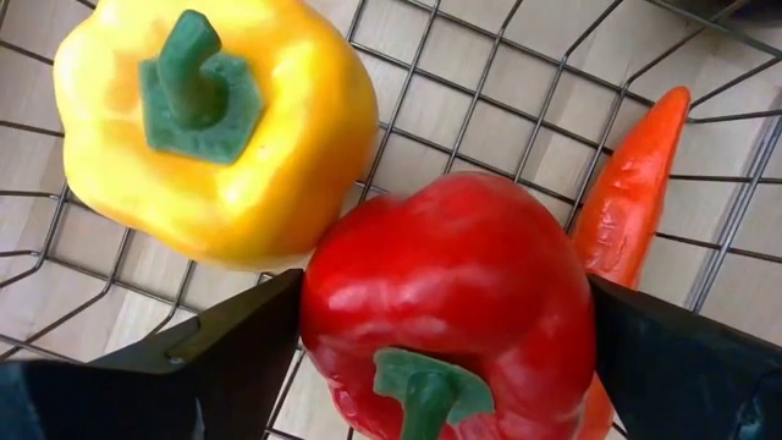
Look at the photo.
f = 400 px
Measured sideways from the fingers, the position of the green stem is 5.0 cm to the left.
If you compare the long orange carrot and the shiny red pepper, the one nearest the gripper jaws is the shiny red pepper.
